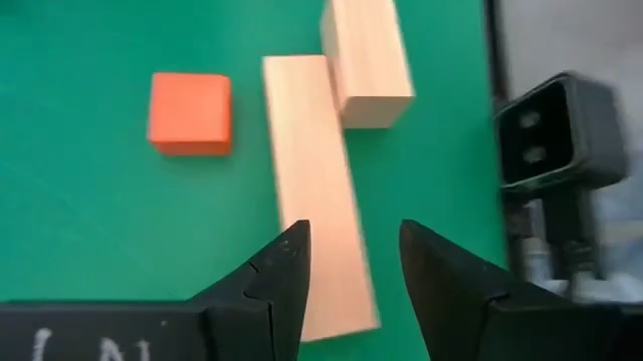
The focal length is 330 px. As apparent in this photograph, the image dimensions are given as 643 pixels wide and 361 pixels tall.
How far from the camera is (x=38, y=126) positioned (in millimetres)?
135

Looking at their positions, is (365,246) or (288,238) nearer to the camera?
(288,238)

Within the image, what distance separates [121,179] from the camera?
13.5cm

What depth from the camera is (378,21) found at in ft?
0.47

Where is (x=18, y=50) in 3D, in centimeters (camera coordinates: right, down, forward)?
(-13.6, -5.9, 14.3)

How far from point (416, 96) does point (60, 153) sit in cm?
16.8

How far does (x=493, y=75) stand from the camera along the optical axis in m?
0.19

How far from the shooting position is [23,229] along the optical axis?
0.404 feet

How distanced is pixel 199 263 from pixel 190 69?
0.303 feet

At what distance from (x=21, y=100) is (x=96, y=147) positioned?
0.04m

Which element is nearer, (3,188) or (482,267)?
(482,267)

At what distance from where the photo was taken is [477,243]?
0.508 ft

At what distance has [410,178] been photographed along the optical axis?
16.0 centimetres

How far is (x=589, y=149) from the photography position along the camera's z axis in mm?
125

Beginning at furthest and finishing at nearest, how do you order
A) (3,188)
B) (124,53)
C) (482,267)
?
(124,53) → (3,188) → (482,267)

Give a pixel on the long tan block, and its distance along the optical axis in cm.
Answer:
[315,191], 13.1 cm

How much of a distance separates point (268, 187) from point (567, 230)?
12.9 centimetres

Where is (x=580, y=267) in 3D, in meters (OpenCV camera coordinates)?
(0.104, 0.034, 0.130)
